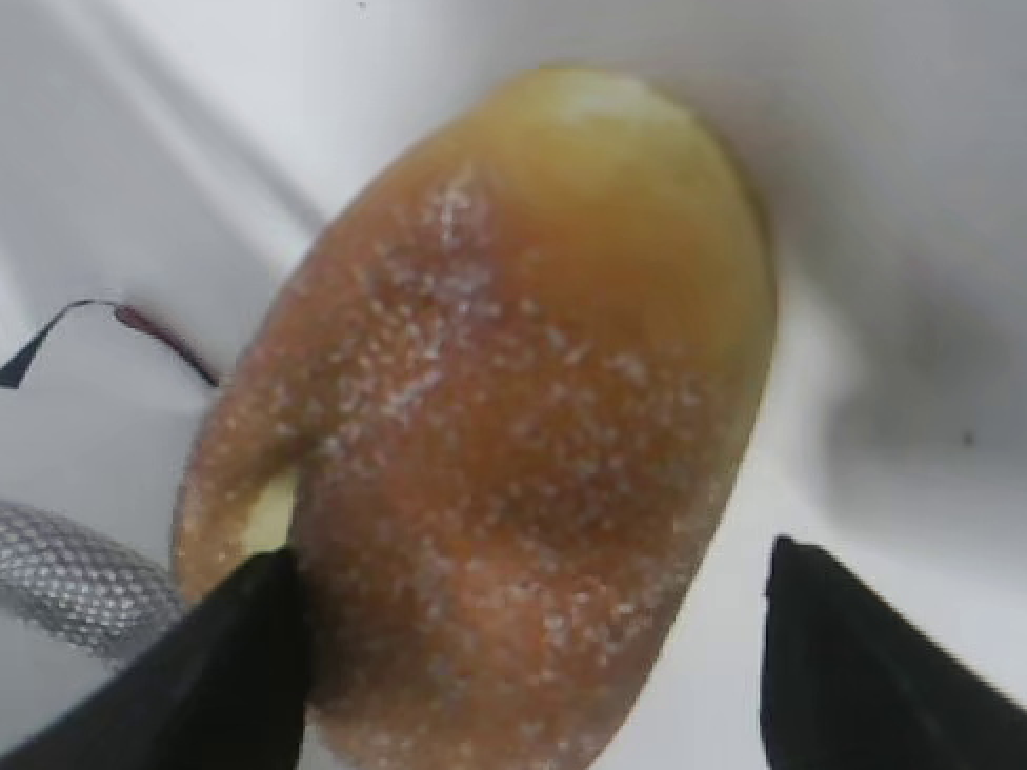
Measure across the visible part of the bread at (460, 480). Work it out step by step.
Physical size ≈ 8.6 cm
Edges: (328, 745), (656, 90)
Size in the image = √((656 - 328)² + (745 - 90)²) = 733 px
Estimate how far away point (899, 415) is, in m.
0.13
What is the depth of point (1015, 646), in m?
0.13
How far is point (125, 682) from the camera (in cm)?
8.8
